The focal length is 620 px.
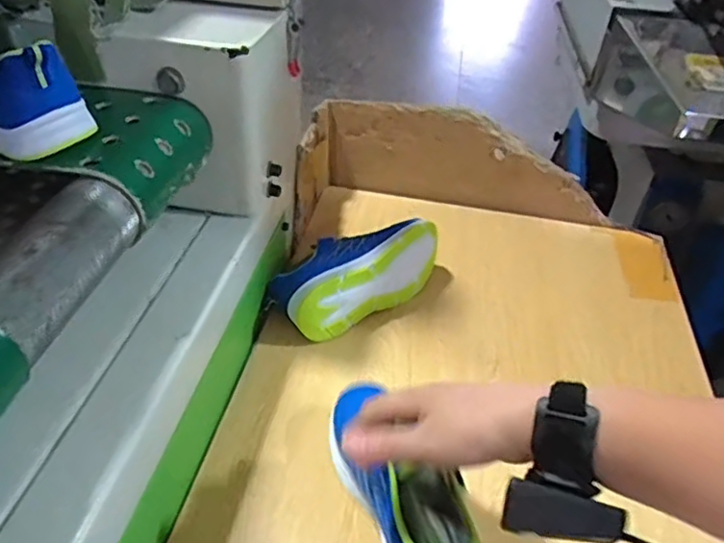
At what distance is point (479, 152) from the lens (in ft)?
2.812

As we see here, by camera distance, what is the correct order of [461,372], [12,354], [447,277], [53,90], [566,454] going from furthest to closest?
[447,277], [461,372], [53,90], [566,454], [12,354]

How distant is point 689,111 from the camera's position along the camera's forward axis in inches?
33.94

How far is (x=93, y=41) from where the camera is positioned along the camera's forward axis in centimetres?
51.4

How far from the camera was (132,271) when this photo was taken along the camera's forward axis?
536 mm

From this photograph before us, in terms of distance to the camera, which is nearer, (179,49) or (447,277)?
(179,49)

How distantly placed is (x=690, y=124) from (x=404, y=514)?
0.732 m

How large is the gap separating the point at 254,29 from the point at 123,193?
200 millimetres

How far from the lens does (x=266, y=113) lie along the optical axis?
575mm

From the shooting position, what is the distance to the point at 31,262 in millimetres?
359

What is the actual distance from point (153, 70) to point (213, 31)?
61 mm

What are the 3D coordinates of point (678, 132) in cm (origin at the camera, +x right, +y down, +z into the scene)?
(46.2, -20.3, 90.8)

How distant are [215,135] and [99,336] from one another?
206mm

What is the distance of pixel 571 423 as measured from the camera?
36.6 cm

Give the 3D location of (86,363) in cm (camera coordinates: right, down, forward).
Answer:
(-20.2, 6.8, 45.0)

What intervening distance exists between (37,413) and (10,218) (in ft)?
0.564

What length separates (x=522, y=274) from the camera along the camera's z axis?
767mm

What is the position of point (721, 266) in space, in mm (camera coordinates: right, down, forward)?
(688, -9, 1189)

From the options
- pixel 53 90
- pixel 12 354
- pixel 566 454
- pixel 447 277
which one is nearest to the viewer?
pixel 12 354

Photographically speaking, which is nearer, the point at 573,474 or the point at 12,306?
the point at 12,306

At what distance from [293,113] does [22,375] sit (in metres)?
0.428

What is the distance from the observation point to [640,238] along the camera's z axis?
0.834 meters

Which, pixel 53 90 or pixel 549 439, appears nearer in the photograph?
pixel 549 439
